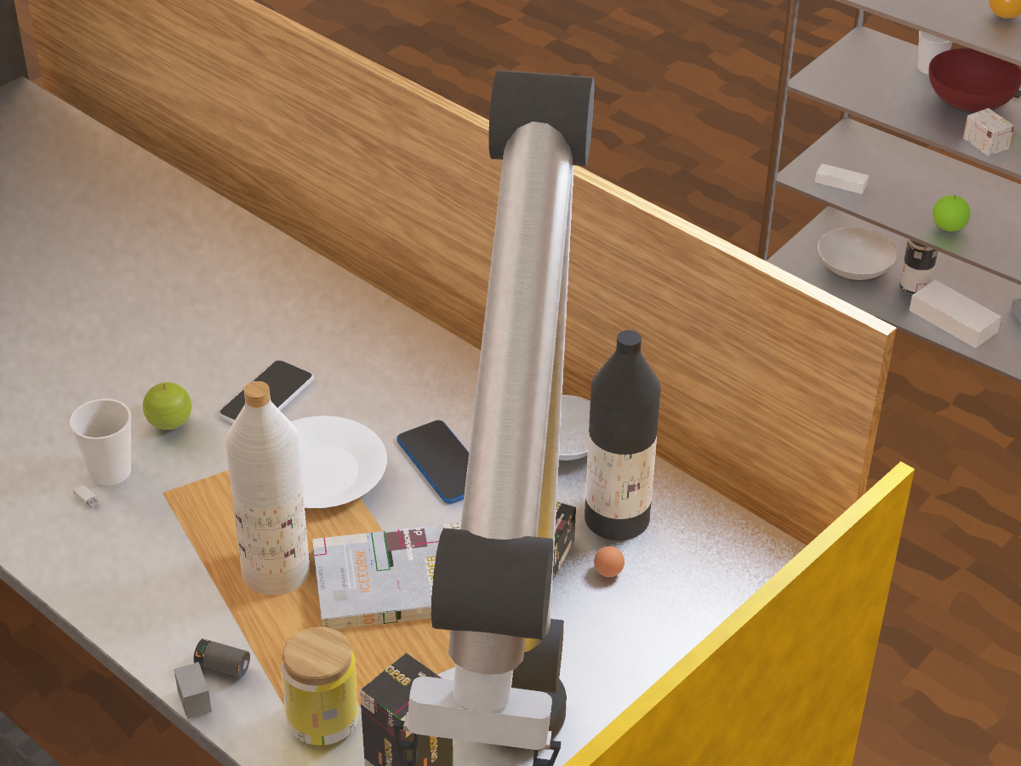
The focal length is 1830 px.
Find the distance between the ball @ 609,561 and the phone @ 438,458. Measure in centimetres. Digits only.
32
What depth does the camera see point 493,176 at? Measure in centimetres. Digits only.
258
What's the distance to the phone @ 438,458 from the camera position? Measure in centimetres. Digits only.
253
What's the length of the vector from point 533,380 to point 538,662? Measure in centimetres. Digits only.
58
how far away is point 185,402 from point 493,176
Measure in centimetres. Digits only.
54
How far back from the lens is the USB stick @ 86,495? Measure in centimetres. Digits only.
246
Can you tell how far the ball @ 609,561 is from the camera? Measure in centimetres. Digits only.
234
